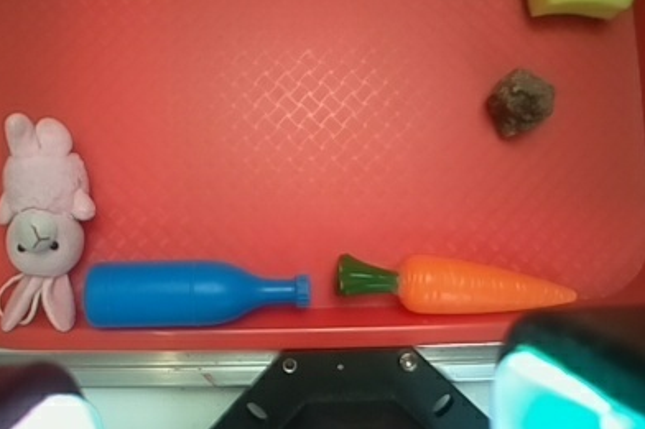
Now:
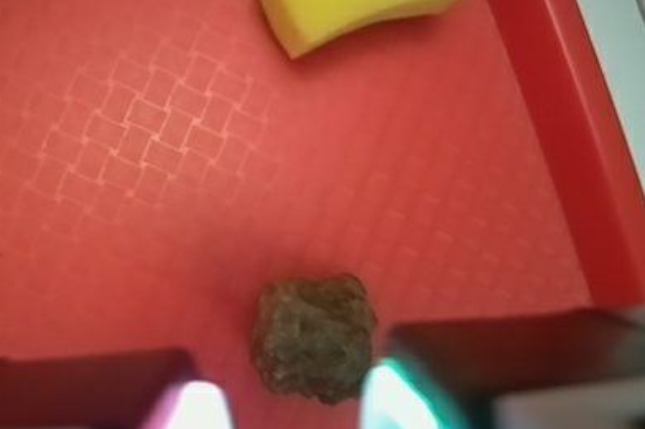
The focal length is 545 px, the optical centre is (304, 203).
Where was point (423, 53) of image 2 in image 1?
[594, 38]
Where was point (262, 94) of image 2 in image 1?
[509, 29]
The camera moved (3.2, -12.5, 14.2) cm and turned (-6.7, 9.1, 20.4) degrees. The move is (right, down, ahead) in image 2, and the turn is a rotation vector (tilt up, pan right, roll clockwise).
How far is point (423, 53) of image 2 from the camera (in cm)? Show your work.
Same point in image 1: (594, 38)
Lens distortion: too large to triangulate
Depth ≈ 15.8 cm
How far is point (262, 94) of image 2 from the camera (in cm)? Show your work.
Same point in image 1: (509, 29)
Lens distortion: small
Corrected for the turn = (509, 29) rotated by (6.7, -9.1, -20.4) degrees = (340, -83)
Disparity in y = -83 − 94 = -177 px
Pixels from centre = -83 − 203 = -286 px
Depth = (focal length × move down − pixels from centre × move ahead) ÷ disparity = (545 × (-12.5) − (-286) × 14.2) ÷ (-177) = (-6812.5 − (-4061.2)) ÷ (-177) = -2751.3 ÷ (-177) = 15.5 cm
